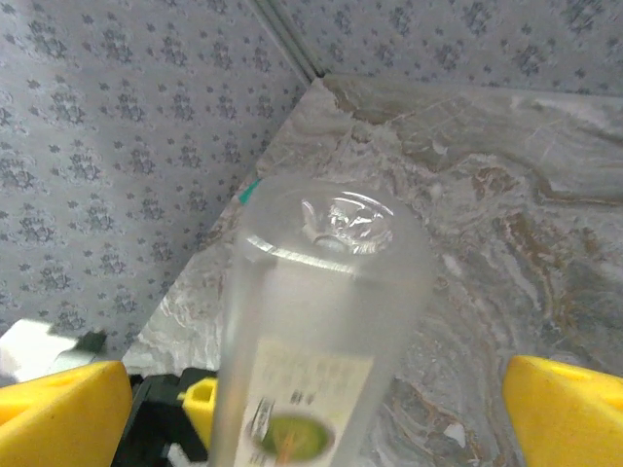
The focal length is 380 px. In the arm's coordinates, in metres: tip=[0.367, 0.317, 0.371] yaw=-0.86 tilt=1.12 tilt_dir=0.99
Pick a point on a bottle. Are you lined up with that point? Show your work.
Bottle: at (320, 330)
Where the gripper would land if lowered vertically: (506, 461)
Gap right in the image ≈ -0.003 m
Gap up in the image ≈ 0.016 m
Image right, in the arm's axes = (cos(yaw), sin(yaw)) = (cos(-0.86), sin(-0.86)) = (0.652, -0.758)
Image up, in the arm's axes = (-sin(yaw), cos(yaw)) = (0.758, 0.652)
Move = gap right · image right + gap up · image up = -0.003 · (0.652, -0.758) + 0.016 · (0.758, 0.652) = (0.010, 0.013) m
Goal = tip + move = (0.367, 0.317) + (0.010, 0.013) = (0.377, 0.330) m
Distance to move = √(0.010² + 0.013²) = 0.016 m
Lined up (within 0.02 m)? 0.016 < 0.02, so yes
